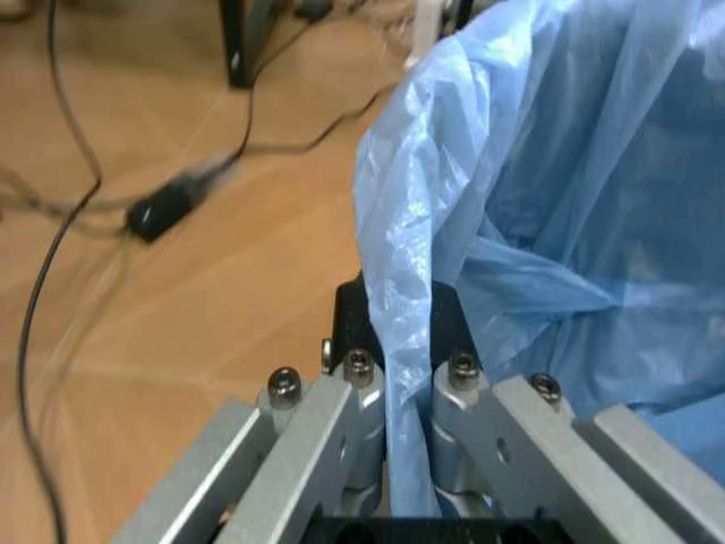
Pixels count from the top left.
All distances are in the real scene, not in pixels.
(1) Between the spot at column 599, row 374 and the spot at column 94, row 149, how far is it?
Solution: Roughly 88.3 centimeters
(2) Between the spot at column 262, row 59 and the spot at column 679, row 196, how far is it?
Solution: Roughly 107.0 centimeters
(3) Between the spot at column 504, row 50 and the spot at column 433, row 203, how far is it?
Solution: Roughly 4.2 centimeters
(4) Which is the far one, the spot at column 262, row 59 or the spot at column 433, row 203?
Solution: The spot at column 262, row 59
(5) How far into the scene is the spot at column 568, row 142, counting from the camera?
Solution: Roughly 15.4 centimeters
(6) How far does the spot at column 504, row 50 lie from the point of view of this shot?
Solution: Roughly 11.3 centimeters
